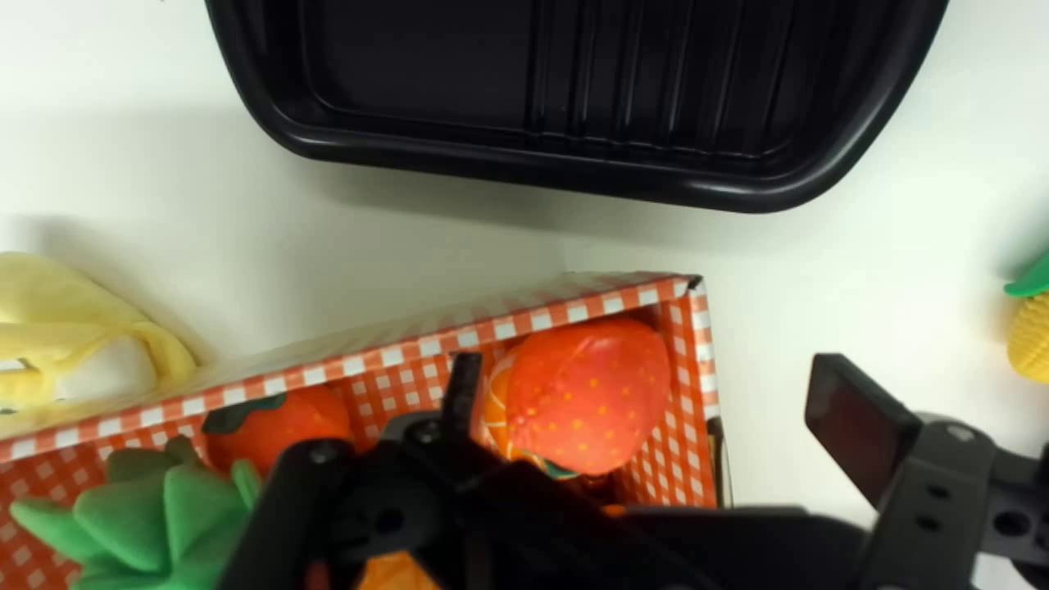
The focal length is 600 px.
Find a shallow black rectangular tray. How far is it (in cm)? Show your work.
Location: (697, 103)
Endpoints: (247, 106), (896, 106)
Size in pixels = 896 - 247 = 649 px
Physical size ~ 23.4 cm
Distance from the camera = focal length * physical size / size in pixels = 600 * 23.4 / 649 = 21.6 cm
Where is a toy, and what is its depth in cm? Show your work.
Location: (588, 388)
Endpoints: (506, 395), (668, 395)
Size in pixels = 668 - 506 = 162 px
Physical size ~ 4.9 cm
Distance from the camera = focal length * physical size / size in pixels = 600 * 4.9 / 162 = 18.1 cm
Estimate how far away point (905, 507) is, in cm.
8.8
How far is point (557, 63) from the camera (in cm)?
23.6
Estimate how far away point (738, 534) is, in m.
0.09
